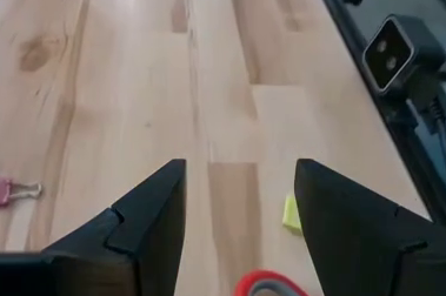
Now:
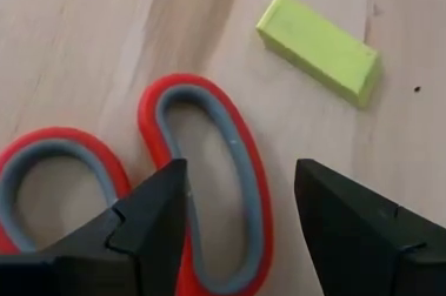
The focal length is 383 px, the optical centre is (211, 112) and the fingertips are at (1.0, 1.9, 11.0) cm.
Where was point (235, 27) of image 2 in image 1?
[268, 225]
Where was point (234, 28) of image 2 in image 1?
[268, 226]
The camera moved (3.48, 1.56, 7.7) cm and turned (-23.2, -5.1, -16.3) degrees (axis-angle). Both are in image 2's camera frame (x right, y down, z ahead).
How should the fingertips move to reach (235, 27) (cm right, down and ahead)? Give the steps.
In image 1: (268, 225)
Lens distortion: small
Without the rotation = (268, 225) rotated by (23.2, 5.1, 16.3) degrees = (289, 85)
Shift in y = 85 - 27 = 58 px
Pixels from centre = 85 - 112 = -27 px
Depth = (focal length · move down - pixels from centre · move ahead) / shift = (383 · 1.56 - (-27) · 7.7) / 58 = (597.48 - (-207.9)) / 58 = 805.38 / 58 = 13.9 cm
Right of the camera = (x - centre x) · depth / focal length = (235 - 211) · 13.9 / 383 = 0.9 cm
Down from the camera = (y - centre y) · depth / focal length = (27 - 112) · 13.9 / 383 = -3.1 cm
From the fingertips = (right, down, depth) - fingertips = (0.9, -3.1, 13.9) - (1.0, 1.9, 11.0) = (-0.1, -5.0, 2.9) cm
Between the fingers? no
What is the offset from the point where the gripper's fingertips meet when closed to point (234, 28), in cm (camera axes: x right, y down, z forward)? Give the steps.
In image 1: (268, 226)
Lens distortion: small
Without the rotation = (268, 226) rotated by (23.2, 5.1, 16.3) degrees = (288, 86)
Shift in y = 86 - 28 = 58 px
Pixels from centre = 86 - 112 = -26 px
Depth = (focal length · move down - pixels from centre · move ahead) / shift = (383 · 1.56 - (-26) · 7.7) / 58 = (597.48 - (-200.2)) / 58 = 797.68 / 58 = 13.8 cm
Right of the camera = (x - centre x) · depth / focal length = (234 - 211) · 13.8 / 383 = 0.8 cm
Down from the camera = (y - centre y) · depth / focal length = (28 - 112) · 13.8 / 383 = -3.0 cm
From the fingertips = (right, down, depth) - fingertips = (0.8, -3.0, 13.8) - (1.0, 1.9, 11.0) = (-0.2, -4.9, 2.8) cm
Between the fingers? no
